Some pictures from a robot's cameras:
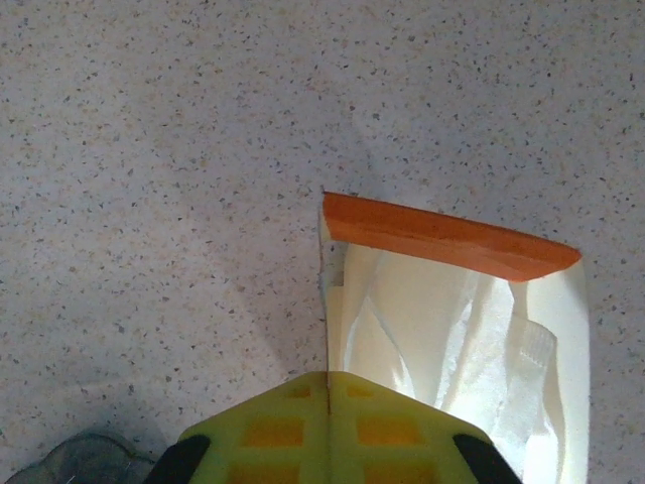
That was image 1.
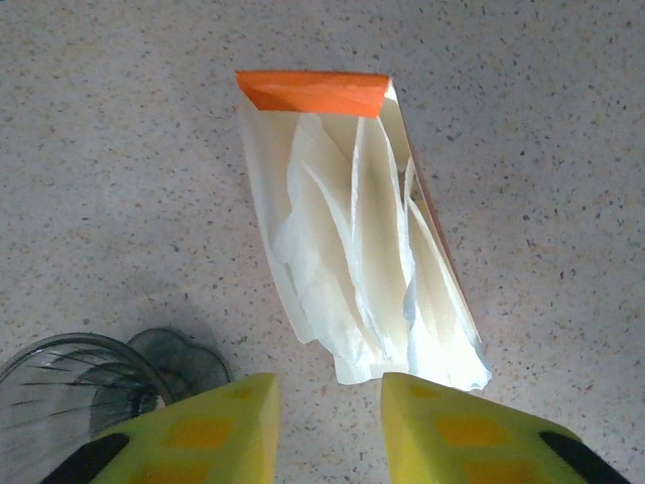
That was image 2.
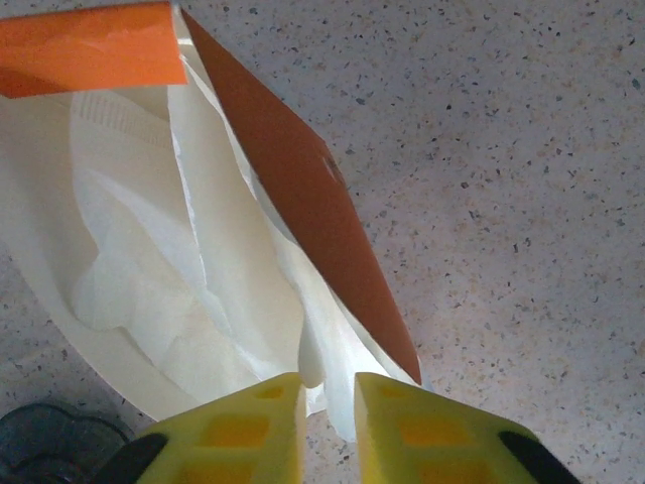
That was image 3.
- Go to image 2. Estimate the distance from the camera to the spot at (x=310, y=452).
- The depth is 23.5 centimetres.
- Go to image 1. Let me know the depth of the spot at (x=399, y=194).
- It's about 22.1 centimetres away.
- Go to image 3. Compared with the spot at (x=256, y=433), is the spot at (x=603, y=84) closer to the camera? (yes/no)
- no
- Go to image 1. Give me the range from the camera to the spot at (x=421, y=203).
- About 22.0 centimetres.
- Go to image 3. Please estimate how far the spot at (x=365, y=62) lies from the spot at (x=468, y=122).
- That's roughly 6.0 centimetres.
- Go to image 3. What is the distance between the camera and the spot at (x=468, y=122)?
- It's about 19.6 centimetres away.
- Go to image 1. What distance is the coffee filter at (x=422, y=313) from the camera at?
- It's 20.7 centimetres away.
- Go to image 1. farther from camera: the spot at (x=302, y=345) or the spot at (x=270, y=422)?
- The spot at (x=302, y=345).
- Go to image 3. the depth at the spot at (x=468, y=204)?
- I'd estimate 19.4 centimetres.
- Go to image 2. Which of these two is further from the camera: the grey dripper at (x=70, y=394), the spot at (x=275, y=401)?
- The grey dripper at (x=70, y=394) is more distant.
